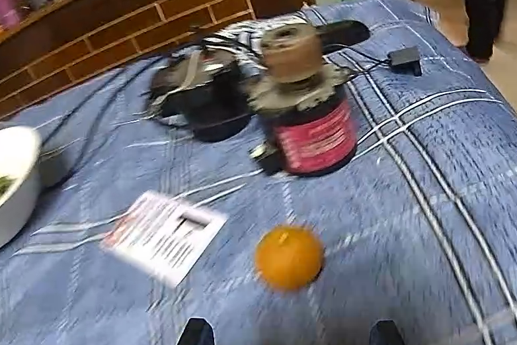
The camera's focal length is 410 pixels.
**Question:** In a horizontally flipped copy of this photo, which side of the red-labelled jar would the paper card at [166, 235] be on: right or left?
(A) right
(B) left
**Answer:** (A)

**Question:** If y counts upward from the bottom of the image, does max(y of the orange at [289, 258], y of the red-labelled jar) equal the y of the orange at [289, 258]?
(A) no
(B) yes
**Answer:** (A)

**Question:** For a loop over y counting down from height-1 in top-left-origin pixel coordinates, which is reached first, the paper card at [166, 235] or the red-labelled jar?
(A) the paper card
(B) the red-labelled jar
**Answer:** (A)

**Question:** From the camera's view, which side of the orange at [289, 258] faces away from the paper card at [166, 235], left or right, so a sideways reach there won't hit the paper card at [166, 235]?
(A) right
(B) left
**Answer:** (A)

